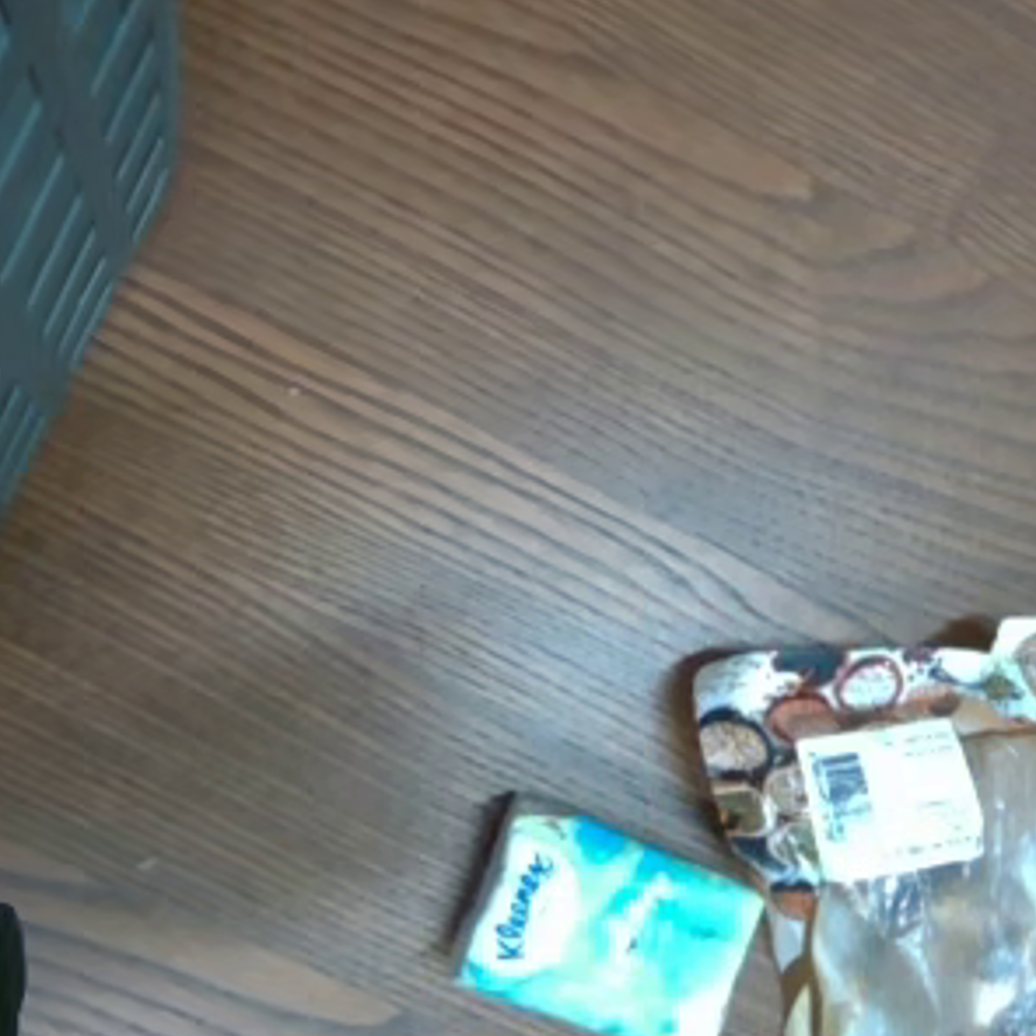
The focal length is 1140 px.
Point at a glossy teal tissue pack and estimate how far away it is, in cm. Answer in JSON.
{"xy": [607, 929], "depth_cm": 30.9}
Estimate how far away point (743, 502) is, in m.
0.355
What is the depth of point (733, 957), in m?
0.316
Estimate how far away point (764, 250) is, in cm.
36.1
